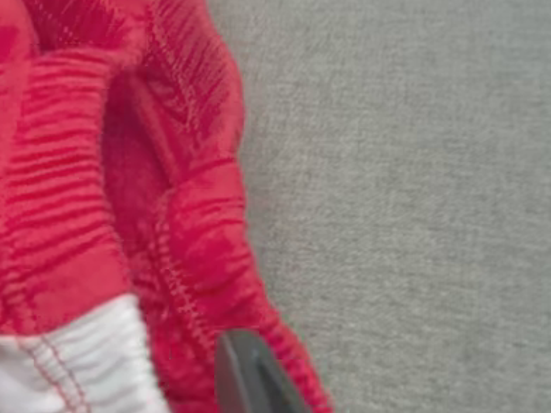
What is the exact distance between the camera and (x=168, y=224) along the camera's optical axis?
0.430 feet

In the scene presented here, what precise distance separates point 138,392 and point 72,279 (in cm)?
1.9

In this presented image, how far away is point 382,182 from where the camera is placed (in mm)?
151

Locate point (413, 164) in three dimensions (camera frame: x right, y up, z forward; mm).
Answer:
(27, 8, 155)

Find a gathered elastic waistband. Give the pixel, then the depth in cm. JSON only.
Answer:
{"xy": [79, 152], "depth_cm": 10.8}

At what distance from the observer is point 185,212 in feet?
0.428

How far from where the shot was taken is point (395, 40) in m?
0.183

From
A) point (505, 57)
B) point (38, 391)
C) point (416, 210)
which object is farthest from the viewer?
point (505, 57)

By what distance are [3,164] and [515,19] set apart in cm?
13.3

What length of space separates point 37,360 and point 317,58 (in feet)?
0.363

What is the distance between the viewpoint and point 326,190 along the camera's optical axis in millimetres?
150

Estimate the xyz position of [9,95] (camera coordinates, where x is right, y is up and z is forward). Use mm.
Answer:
(-45, 19, 114)

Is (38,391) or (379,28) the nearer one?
(38,391)

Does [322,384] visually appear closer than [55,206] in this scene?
No

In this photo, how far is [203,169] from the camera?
5.39 inches

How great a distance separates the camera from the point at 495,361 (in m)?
0.127

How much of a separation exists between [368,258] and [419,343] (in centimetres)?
1.8

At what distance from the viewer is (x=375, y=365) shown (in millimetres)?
126
